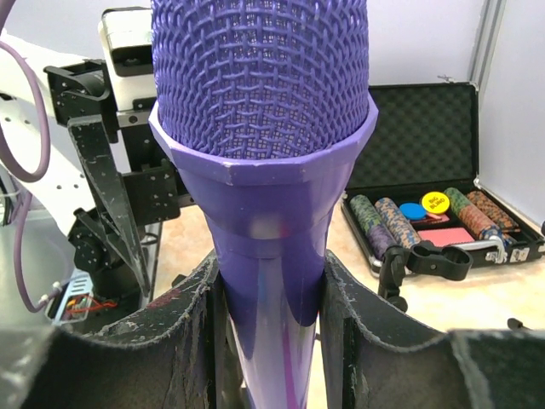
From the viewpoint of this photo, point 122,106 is 26.2 cm away.
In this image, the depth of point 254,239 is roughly 8.8 cm.
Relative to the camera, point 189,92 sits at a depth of 6.8 cm.
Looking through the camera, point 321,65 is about 6.4 cm away.
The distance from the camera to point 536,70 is 67.7 cm.
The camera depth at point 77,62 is 39.0 cm.
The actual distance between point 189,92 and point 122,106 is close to 22.0 cm.
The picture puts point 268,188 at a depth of 7.3 cm.
